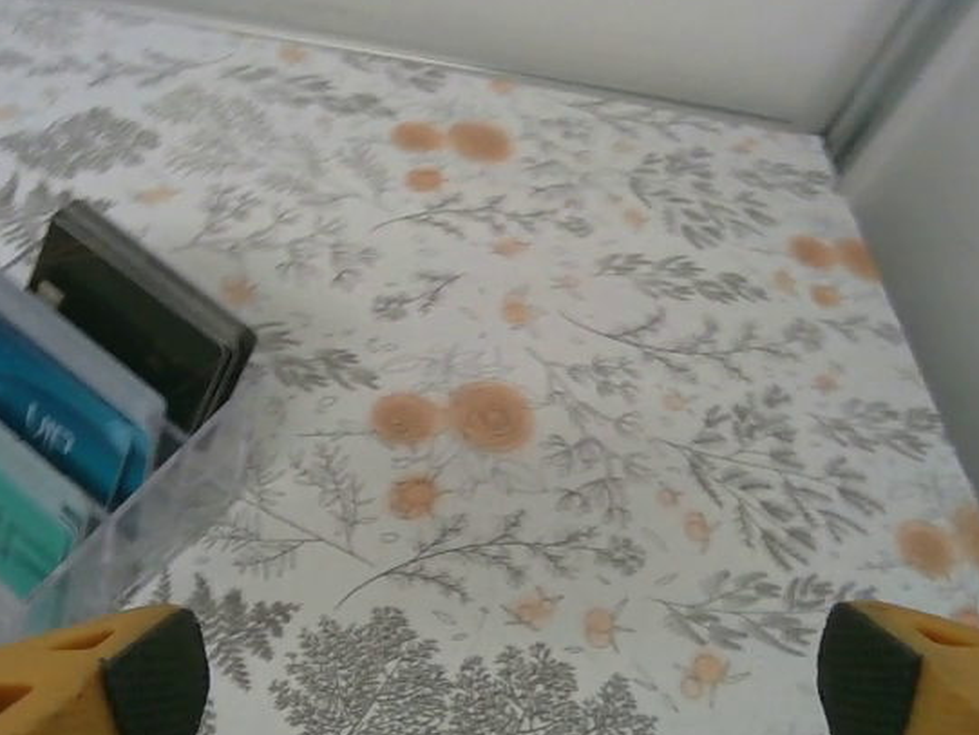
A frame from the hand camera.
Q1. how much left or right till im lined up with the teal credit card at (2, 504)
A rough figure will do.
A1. 16 cm left

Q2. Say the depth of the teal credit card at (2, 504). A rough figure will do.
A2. about 23 cm

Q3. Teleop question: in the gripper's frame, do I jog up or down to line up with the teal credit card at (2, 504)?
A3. down

